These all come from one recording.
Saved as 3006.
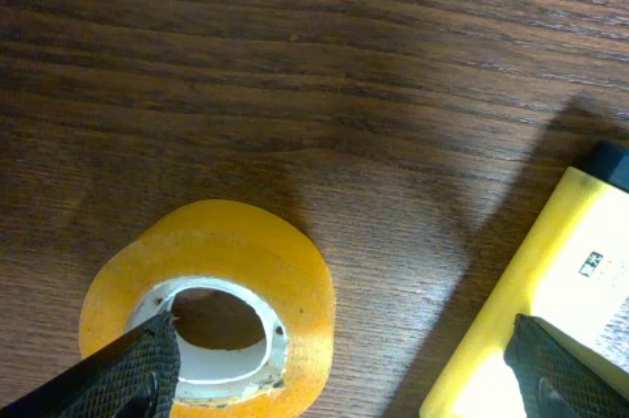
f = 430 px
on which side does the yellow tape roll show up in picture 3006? Left.
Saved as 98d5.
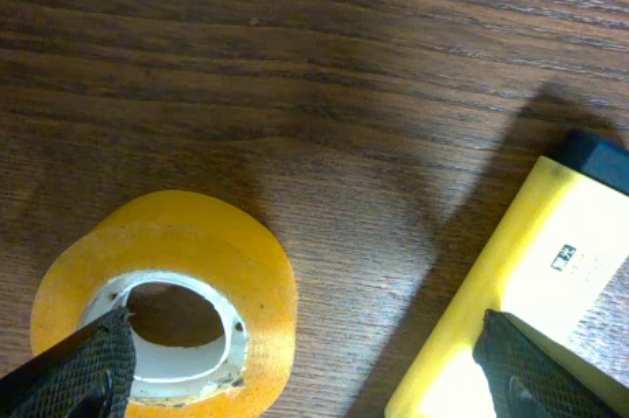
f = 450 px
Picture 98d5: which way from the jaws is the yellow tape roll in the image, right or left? Left.
